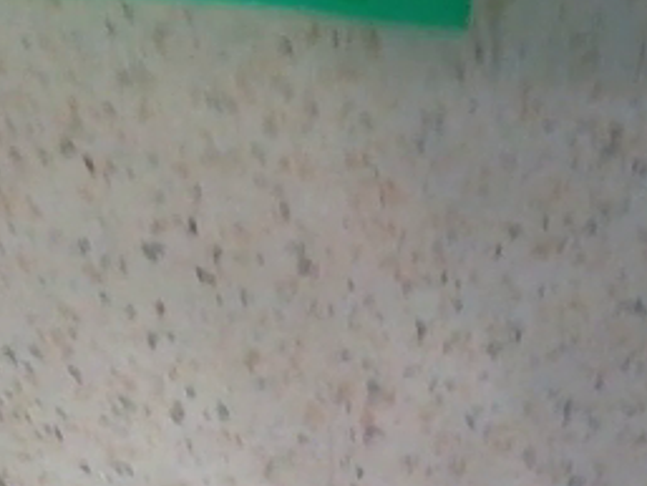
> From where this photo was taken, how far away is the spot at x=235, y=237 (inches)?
8.0 in
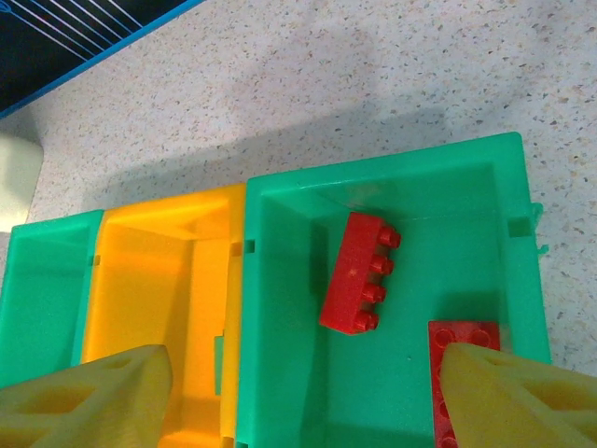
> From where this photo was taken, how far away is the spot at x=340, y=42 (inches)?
10.7 in
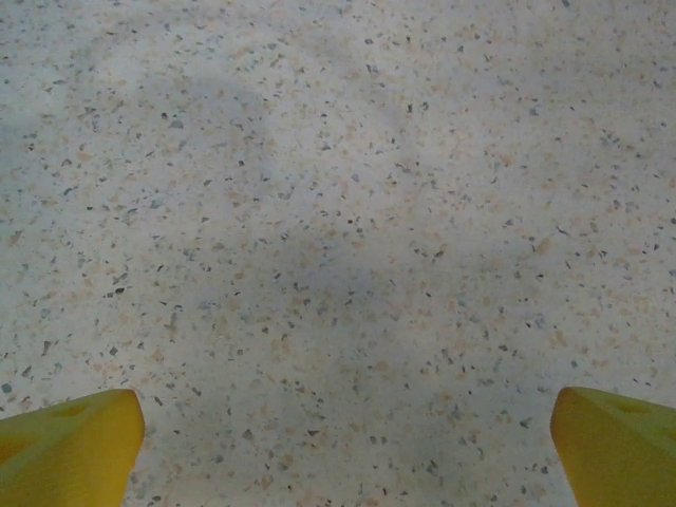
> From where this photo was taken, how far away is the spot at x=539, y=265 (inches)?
5.9 in
